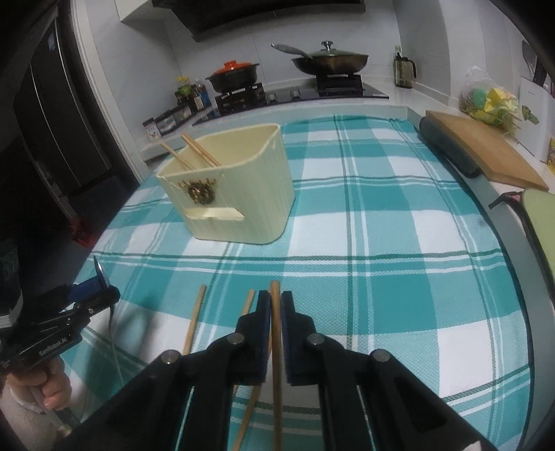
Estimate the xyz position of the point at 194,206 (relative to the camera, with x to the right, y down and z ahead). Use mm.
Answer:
(-106, -44, 268)

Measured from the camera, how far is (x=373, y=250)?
24.0 cm

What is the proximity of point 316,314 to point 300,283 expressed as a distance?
0.043 metres

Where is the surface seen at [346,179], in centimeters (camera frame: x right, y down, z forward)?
(12.5, -10.4, 34.4)

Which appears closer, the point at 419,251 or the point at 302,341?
the point at 302,341

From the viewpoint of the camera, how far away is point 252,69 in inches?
26.77

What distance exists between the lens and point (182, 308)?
246mm

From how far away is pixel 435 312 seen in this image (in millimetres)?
167

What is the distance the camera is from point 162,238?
1.168ft

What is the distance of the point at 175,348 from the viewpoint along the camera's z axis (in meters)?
0.209

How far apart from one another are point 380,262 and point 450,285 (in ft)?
0.313

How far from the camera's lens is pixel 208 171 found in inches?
8.38

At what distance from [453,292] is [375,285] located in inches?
4.02

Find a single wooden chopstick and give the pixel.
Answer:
(275,333)

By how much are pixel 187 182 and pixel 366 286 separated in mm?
238

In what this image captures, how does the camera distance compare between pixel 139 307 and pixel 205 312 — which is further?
pixel 139 307

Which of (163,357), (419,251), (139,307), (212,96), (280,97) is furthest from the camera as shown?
(212,96)

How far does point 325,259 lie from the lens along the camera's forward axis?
0.250 metres
